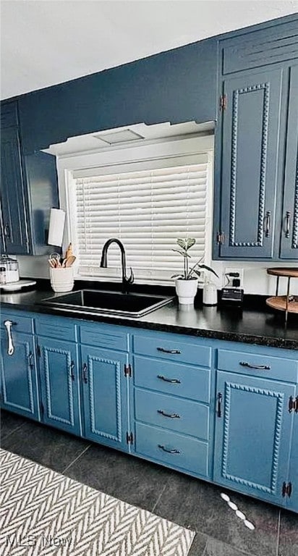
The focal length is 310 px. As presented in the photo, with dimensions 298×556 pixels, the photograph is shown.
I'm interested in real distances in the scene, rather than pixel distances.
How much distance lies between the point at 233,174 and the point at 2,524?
2104 mm

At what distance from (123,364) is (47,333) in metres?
0.59

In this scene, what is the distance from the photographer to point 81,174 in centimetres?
259

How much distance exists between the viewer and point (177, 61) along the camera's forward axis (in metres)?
1.73

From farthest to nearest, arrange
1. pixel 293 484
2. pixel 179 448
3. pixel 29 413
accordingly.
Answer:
pixel 29 413
pixel 179 448
pixel 293 484

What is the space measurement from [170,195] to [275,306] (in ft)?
3.63

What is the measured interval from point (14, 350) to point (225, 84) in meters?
2.11

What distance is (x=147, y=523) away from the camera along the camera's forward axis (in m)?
1.48

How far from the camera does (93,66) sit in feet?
6.15

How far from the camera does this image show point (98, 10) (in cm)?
143

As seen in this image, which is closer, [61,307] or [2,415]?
[61,307]

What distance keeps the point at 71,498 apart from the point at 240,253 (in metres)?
1.57

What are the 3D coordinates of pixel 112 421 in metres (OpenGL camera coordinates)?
(-0.22, -0.86, -1.87)

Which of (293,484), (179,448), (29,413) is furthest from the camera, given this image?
(29,413)

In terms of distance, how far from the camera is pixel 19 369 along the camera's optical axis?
2.20 meters

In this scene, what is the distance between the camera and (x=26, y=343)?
2.14 meters

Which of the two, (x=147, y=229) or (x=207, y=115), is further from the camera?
(x=147, y=229)

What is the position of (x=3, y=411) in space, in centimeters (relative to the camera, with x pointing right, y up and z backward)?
(-115, -105, -247)

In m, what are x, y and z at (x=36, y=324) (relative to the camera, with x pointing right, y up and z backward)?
(-0.74, -0.31, -2.06)

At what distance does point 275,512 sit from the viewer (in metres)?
1.53

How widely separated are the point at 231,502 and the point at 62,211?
7.48ft

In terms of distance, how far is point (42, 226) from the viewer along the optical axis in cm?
255
